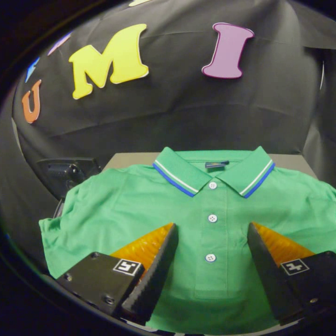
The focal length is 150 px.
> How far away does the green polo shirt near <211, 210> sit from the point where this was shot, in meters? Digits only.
0.134
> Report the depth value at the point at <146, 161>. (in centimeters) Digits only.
26.6
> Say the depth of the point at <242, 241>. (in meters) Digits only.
0.103
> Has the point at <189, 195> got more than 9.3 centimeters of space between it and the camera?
yes
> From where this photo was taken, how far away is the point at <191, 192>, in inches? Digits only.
6.0
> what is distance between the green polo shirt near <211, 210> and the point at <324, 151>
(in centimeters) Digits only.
53.1
